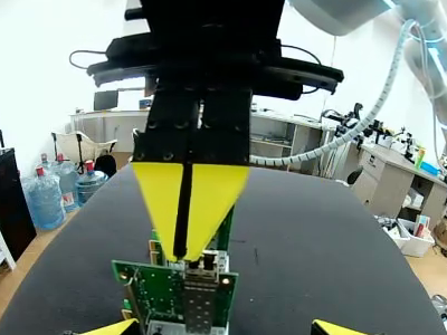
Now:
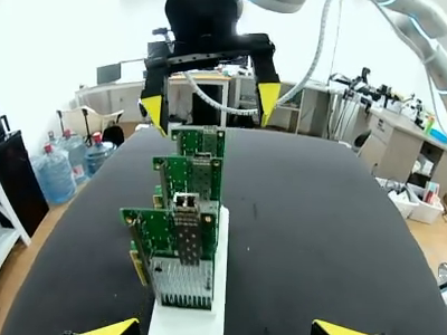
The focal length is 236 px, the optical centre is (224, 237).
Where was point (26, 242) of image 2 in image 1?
[11, 266]
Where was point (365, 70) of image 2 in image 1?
[358, 106]
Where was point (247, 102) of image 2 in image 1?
hidden
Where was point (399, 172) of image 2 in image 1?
[390, 207]
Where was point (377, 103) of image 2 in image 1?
[368, 139]
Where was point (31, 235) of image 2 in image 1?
[17, 259]
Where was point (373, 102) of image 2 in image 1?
[365, 138]
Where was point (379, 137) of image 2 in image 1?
[370, 173]
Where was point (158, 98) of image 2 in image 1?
moved
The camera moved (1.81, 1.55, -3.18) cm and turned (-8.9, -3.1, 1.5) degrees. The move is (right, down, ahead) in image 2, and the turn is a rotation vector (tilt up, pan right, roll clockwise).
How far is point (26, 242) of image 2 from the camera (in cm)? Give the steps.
Match in image 1: (11, 266)
Lens distortion: too large to triangulate
Estimated depth ≈ 119.9 cm
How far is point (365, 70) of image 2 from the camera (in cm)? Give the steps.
Match in image 1: (358, 106)
Lens distortion: too large to triangulate
Estimated depth ≈ 147.8 cm
